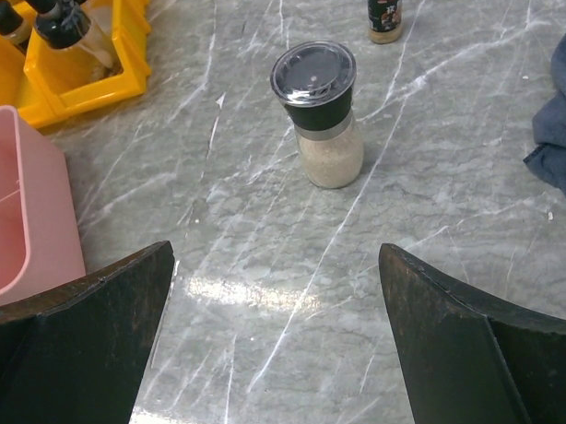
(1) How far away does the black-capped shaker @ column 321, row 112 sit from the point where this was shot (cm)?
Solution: 25.7
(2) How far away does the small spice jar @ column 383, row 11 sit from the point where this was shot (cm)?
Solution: 38.5
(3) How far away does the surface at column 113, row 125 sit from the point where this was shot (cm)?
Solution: 47.8
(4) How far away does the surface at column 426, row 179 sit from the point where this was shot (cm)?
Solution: 34.3
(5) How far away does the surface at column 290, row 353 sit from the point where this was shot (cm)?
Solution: 31.1
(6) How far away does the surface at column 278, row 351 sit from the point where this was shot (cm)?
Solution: 31.4
